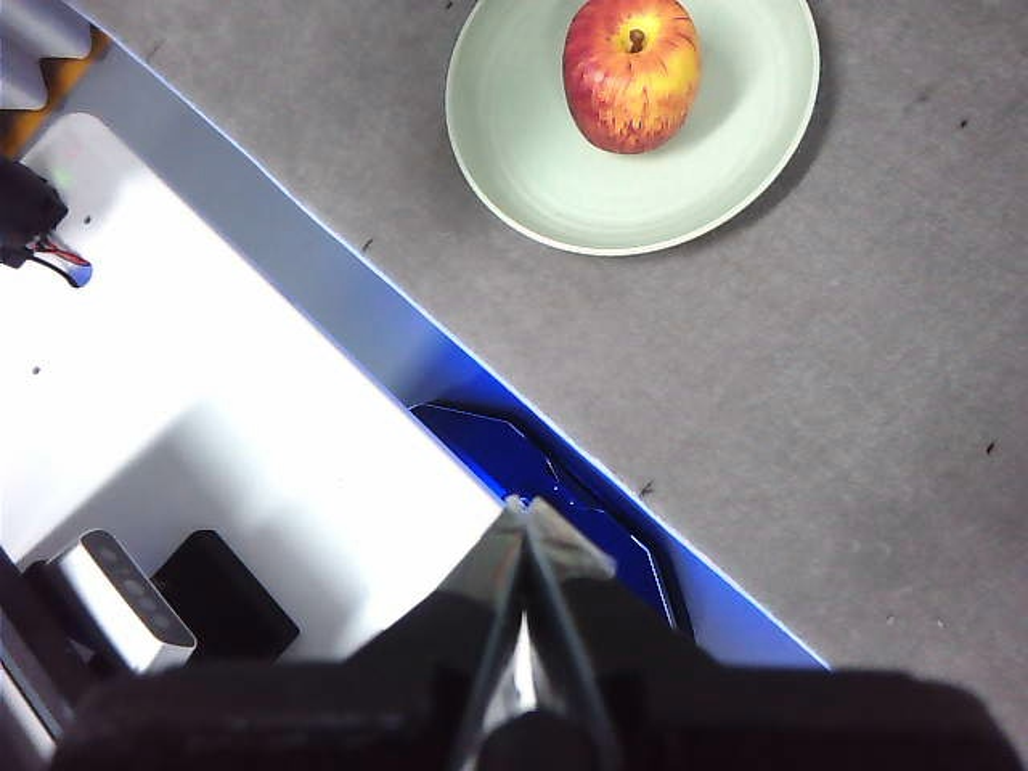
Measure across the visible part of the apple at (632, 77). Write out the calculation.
Real span ≈ 6.7 cm
Opposite edges: (564, 77), (699, 77)
Span in the image = 699 - 564 = 135 px
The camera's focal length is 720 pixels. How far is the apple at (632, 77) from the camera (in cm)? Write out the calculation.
Depth = focal length * real span / span in the image = 720 * 6.7 / 135 = 35.7 cm
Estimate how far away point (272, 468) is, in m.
0.429
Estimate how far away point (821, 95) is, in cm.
39.6
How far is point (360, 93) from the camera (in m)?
0.460
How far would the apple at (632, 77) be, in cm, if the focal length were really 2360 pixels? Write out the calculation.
Depth = focal length * real span / span in the image = 2360 * 6.7 / 135 = 117.1 cm
